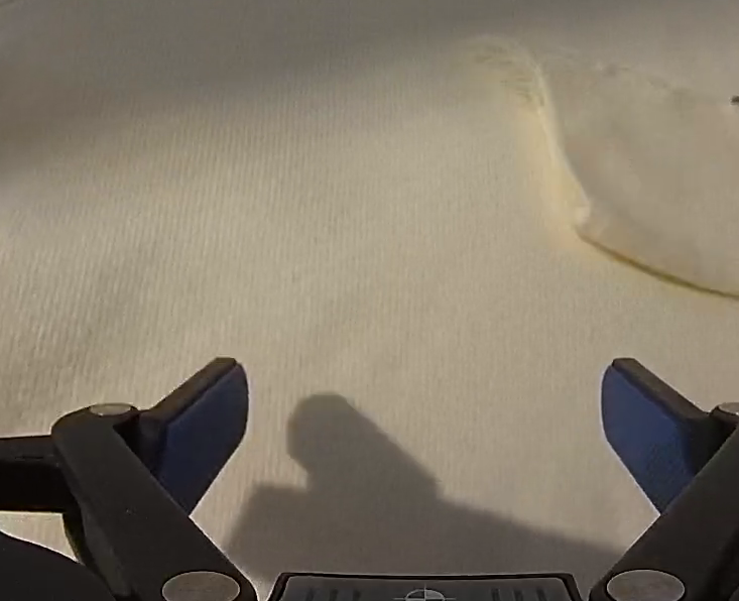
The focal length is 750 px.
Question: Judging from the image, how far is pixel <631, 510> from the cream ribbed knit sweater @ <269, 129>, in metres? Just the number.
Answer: 0.156

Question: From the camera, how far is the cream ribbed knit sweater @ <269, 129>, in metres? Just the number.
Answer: 0.226

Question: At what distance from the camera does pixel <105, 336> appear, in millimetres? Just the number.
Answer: 185

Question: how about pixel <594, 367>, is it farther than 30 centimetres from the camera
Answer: no

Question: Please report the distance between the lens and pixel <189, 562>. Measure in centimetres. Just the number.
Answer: 7.1

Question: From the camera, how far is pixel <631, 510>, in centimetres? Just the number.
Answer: 20.2

